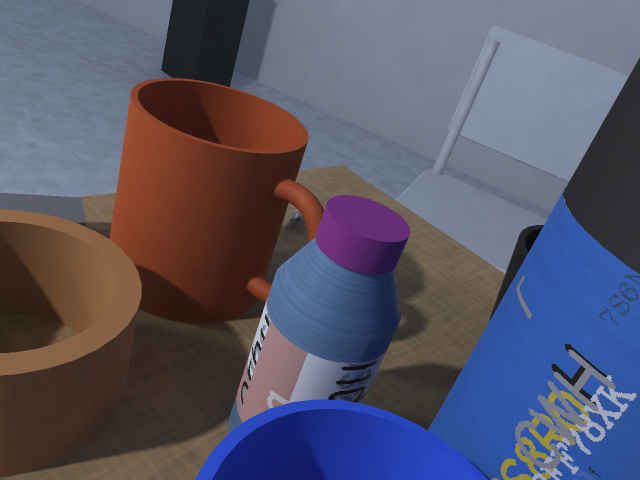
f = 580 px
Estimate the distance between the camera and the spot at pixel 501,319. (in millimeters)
approx. 149mm
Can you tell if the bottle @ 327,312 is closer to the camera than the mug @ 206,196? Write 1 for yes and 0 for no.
1
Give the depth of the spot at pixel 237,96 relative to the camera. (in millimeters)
approx. 313mm
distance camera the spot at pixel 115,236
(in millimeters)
approx. 284mm
